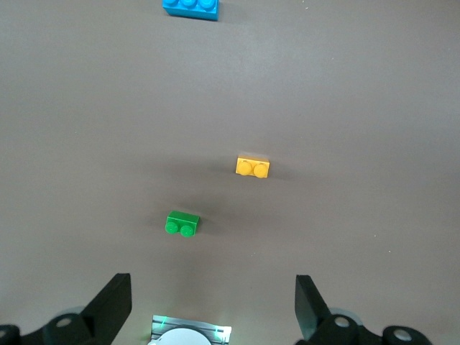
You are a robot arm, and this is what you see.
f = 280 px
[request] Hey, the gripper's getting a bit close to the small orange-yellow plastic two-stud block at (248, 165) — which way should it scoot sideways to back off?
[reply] Left.
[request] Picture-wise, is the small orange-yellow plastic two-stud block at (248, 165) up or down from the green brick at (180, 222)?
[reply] Up.
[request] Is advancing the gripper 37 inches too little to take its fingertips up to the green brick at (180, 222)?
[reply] No.
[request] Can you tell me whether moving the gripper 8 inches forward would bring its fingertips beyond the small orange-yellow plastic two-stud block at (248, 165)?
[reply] No.
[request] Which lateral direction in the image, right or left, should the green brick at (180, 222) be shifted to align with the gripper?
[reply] Right.
